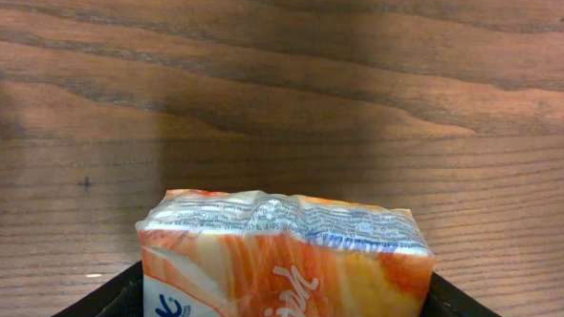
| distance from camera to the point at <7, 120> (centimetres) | 10.8 |
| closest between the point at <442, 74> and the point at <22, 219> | point at <22, 219> |
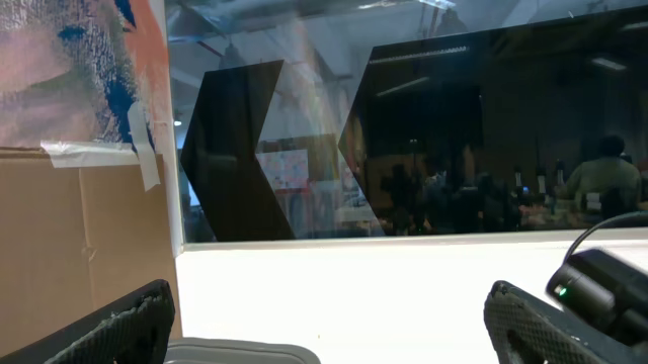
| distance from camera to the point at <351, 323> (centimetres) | 70.9 |
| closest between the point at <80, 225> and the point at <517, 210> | point at <80, 225> |
